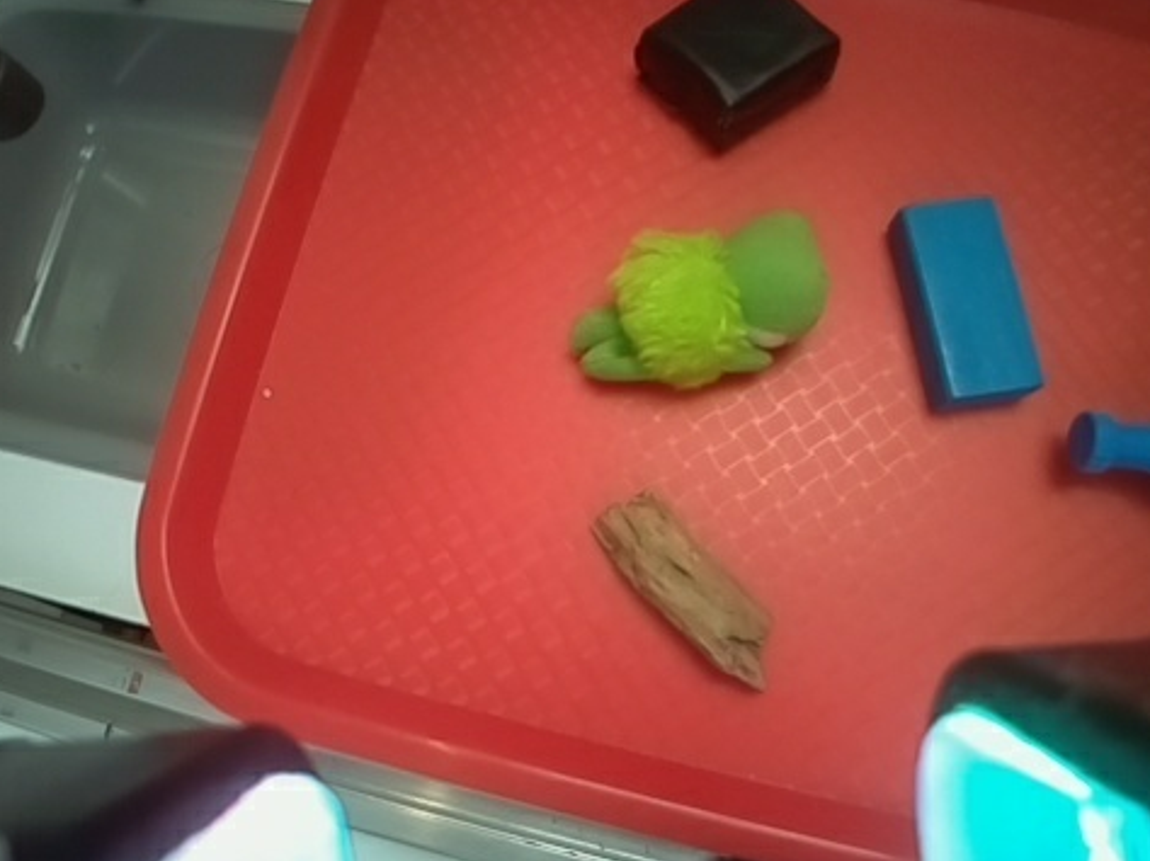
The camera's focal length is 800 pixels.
compared to the fuzzy yellow-green soft toy, the hard rectangular blue block at pixel 969,323 is more to the right in this shot.
The hard rectangular blue block at pixel 969,323, as compared with the wood chip, is found further to the right in the image.
For the wood chip versus the hard rectangular blue block at pixel 969,323 in the camera frame, the vertical direction is down.
The way the wood chip must go, vertically in the frame, to land at the fuzzy yellow-green soft toy is up.
